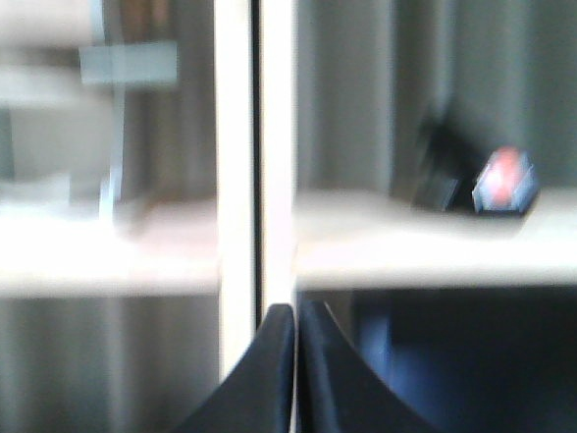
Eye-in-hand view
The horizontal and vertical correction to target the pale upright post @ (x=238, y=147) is 0.029 m to the left and 0.006 m up.
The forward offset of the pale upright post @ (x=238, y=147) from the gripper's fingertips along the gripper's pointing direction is 0.169 m.
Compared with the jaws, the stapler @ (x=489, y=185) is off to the right.
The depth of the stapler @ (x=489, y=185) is 0.364 m.
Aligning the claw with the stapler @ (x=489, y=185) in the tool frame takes 0.150 m to the right and 0.042 m down.
